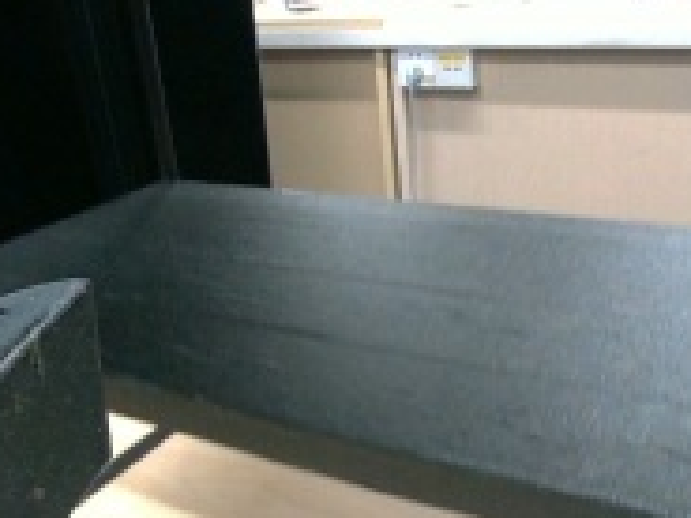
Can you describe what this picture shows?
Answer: A blurry close view of a dark flat board next to a black upright panel, with a beige partition and a power outlet with a plug in it behind.
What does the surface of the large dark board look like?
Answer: It is dark grey with faint streaks running along it.
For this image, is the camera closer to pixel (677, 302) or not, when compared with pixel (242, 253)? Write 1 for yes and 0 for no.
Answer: 1
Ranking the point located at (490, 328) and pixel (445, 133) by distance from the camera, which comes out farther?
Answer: pixel (445, 133)
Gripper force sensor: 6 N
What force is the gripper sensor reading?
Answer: 6 N
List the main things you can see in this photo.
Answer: Dark flat board, black panel, beige partition, power outlet, plug with cord
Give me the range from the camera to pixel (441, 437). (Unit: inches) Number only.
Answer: 7.5
